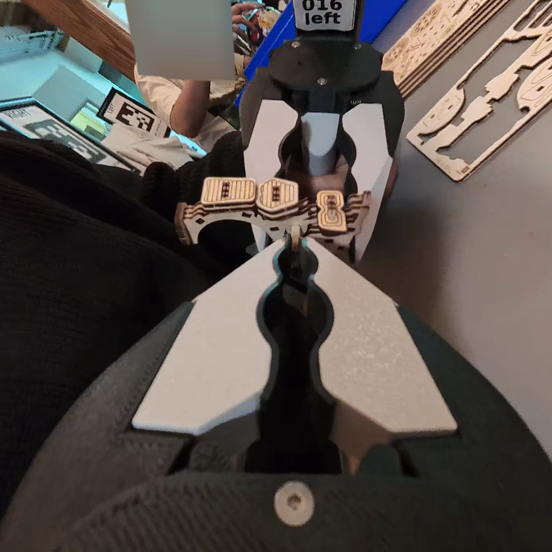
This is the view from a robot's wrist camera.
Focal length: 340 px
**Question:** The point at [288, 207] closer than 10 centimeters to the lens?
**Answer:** No.

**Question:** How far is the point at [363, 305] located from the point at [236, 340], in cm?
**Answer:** About 3.6 centimeters.

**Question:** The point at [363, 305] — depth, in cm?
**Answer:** About 9.3 centimeters.

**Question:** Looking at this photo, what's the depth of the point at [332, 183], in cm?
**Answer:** About 24.1 centimeters.

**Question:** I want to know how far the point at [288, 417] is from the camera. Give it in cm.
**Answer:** About 24.4 centimeters.

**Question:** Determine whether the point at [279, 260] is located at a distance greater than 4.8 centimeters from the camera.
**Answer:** Yes.

